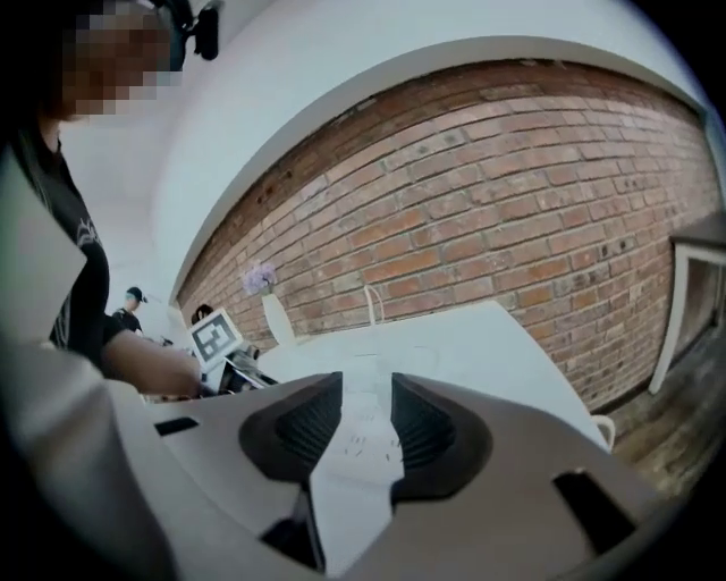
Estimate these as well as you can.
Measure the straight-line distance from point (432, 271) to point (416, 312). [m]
around 0.131 metres

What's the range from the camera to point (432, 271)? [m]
around 0.460 metres

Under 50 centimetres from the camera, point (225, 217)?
no

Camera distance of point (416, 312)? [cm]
around 50.3 centimetres

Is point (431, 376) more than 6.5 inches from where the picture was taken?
yes

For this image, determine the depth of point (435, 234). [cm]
around 43.4 centimetres

